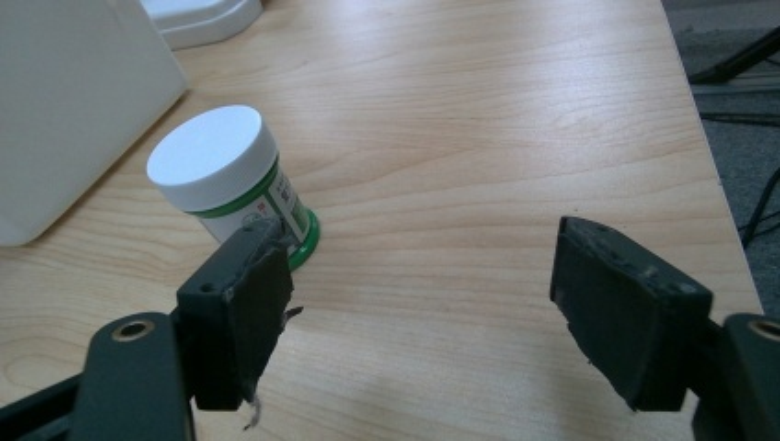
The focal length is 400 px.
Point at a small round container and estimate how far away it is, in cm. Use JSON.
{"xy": [216, 171], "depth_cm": 11.6}
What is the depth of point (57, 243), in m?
0.204
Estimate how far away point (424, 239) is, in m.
0.148
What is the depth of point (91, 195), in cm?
22.8
